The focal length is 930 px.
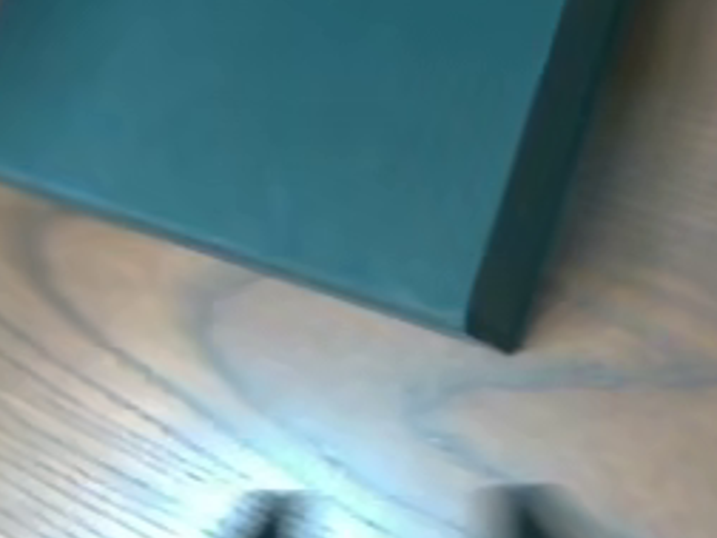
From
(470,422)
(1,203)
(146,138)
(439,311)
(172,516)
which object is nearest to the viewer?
(439,311)

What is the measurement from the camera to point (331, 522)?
1.107ft

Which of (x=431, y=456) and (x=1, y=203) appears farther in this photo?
(x=1, y=203)

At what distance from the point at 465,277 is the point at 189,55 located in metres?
0.117

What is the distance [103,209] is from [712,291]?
0.201 metres

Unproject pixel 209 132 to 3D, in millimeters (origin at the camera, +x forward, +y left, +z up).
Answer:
(286, 46, 43)

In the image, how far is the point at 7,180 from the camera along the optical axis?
315 mm

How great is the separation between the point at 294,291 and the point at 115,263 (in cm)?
8.4

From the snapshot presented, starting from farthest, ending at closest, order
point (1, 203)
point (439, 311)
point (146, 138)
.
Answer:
point (1, 203) > point (146, 138) > point (439, 311)

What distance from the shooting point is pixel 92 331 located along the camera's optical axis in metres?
0.387

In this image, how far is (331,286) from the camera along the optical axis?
0.873 ft

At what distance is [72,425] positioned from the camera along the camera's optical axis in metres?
0.383

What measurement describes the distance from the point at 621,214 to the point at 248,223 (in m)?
0.132

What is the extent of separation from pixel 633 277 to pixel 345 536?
0.448 ft

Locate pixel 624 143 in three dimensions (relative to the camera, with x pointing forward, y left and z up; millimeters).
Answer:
(324, -95, 45)

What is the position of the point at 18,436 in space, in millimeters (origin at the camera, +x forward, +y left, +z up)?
(391, 140, -69)

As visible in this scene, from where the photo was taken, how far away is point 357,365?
0.345m

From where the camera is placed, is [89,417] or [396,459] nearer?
[396,459]

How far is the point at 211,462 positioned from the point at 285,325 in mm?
59

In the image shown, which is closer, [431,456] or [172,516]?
[431,456]

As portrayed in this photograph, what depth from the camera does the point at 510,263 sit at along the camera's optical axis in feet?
0.919

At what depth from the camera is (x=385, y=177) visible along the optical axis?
0.263 m

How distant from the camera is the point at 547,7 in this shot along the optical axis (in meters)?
0.254
